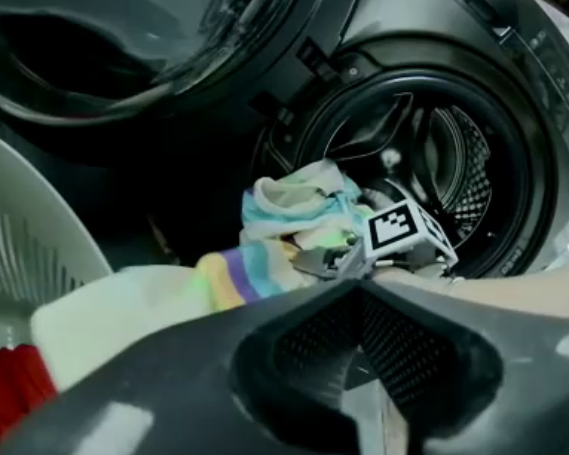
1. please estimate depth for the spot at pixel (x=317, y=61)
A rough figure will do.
21 centimeters
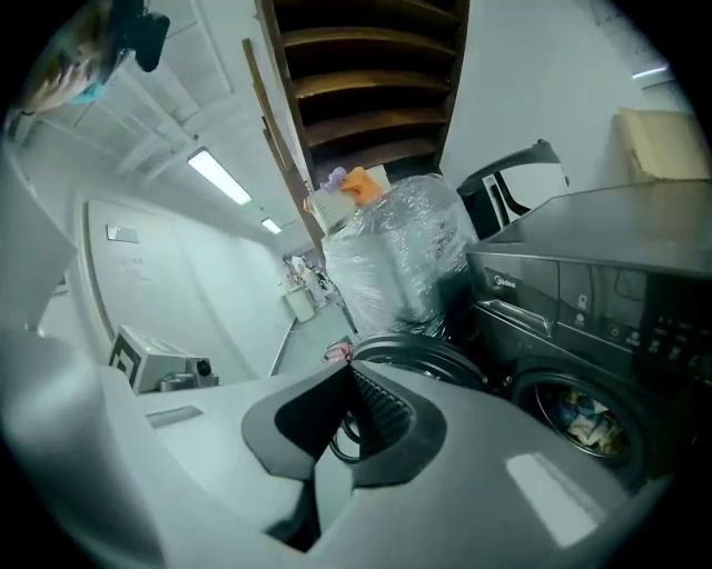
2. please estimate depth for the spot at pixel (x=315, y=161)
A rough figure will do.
97 centimeters
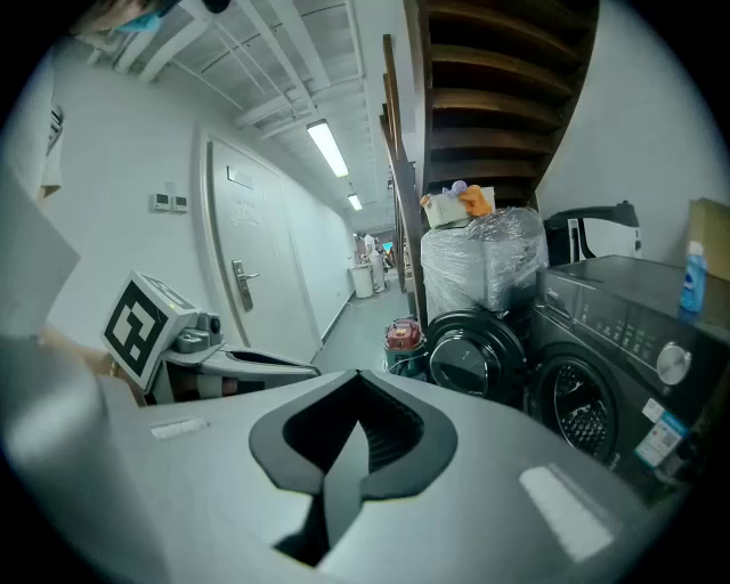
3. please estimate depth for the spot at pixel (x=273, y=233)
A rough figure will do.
140 centimeters
